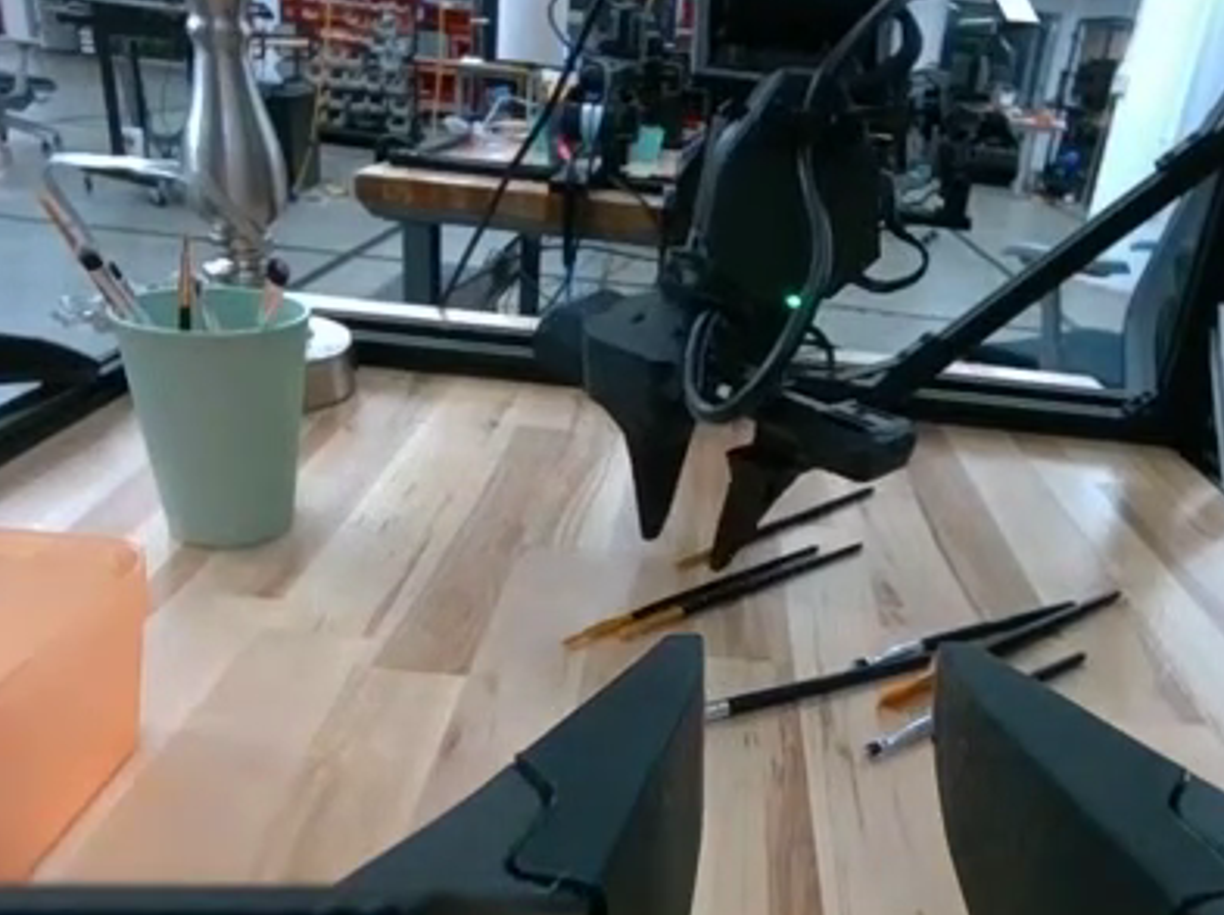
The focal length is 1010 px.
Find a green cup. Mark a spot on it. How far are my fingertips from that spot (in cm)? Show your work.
Where the fingertips would meet: at (832, 709), depth ≈ 11.0 cm
Green cup: at (216, 378), depth ≈ 43.4 cm
Forward = object depth − fingertip depth = 43.4 − 11.0 = 32.4 cm
Right of the fingertips ≈ -23.6 cm
Down from the fingertips ≈ -8.6 cm
Total distance = √(forward² + right² + down²) = √(32.4² + (-23.6)² + (-8.6)²) = 41.0 cm
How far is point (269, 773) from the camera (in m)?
0.344
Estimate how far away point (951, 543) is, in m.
0.579
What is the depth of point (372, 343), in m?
0.757
